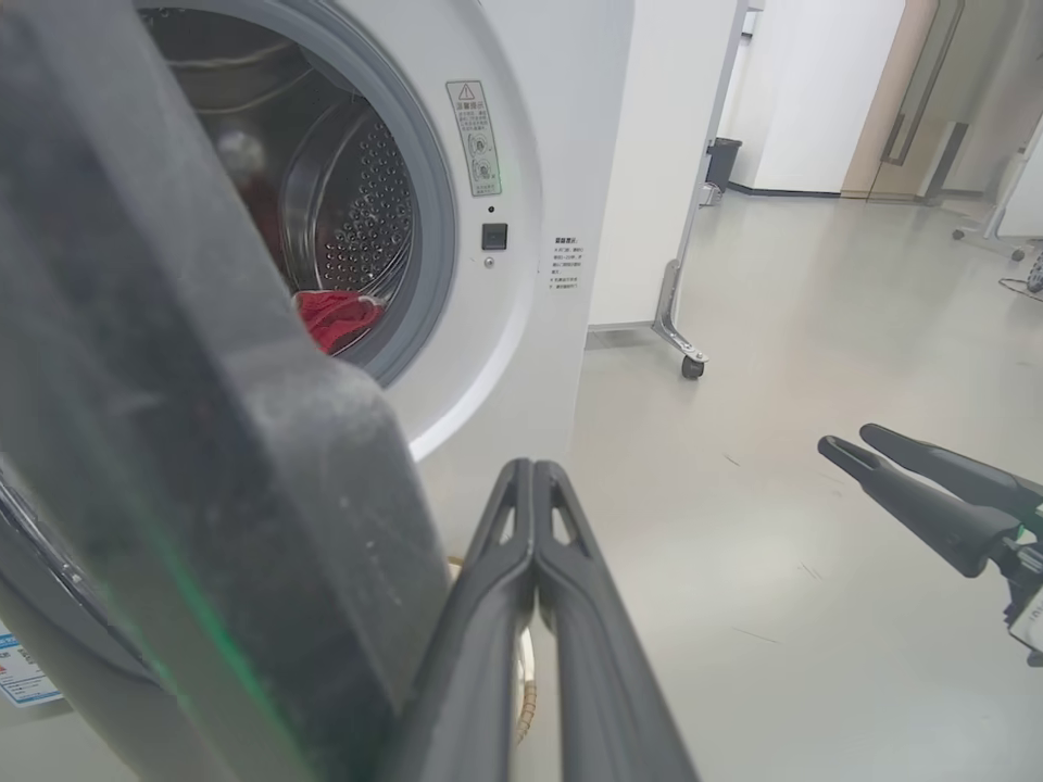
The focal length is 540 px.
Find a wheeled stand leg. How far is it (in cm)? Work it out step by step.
Pixel: (662, 327)
Endpoints: (661, 283), (689, 378)
Size in the image = sqrt((689 - 661)^2 + (378 - 283)^2) = 99 px
Physical size ≈ 23.8 cm
Depth = focal length * physical size / size in the image = 540 * 23.8 / 99 = 129.8 cm
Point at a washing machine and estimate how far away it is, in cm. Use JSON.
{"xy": [406, 117], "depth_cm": 34.6}
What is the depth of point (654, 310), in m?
1.28
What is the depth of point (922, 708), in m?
0.58
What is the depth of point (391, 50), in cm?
32.3
